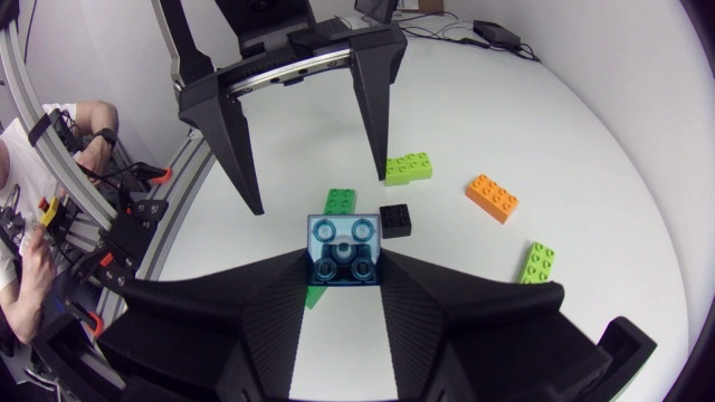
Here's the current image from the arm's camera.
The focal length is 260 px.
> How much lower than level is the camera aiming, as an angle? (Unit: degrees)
51
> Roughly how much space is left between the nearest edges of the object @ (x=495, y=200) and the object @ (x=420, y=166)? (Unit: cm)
5
